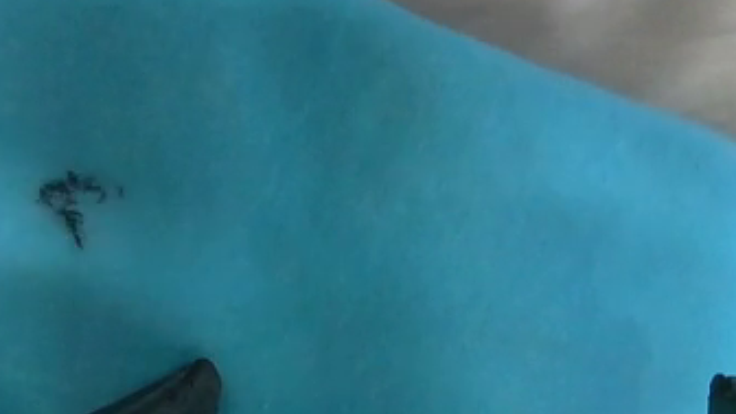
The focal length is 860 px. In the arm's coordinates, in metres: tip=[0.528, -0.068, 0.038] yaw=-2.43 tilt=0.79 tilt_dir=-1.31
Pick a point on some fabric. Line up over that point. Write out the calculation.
Fabric: at (467, 277)
Going straight down, the gripper lands at: (417, 358)
Error right in the picture ~ 0.010 m
Error up in the picture ~ 0.016 m
Picture right, in the arm's axes = (cos(yaw), sin(yaw)) = (cos(-2.43), sin(-2.43)) = (-0.757, -0.653)
Picture up, in the arm's axes = (-sin(yaw), cos(yaw)) = (0.653, -0.757)
Move = error right * picture right + error up * picture up = 0.010 * (-0.757, -0.653) + 0.016 * (0.653, -0.757) = (0.003, -0.019) m
New position = tip + move = (0.528, -0.068) + (0.003, -0.019) = (0.531, -0.087) m
Distance to move = sqrt(0.003**2 + (-0.019)**2) = 0.019 m
Already lined up (within 0.02 m)? 0.019 < 0.02, so yes
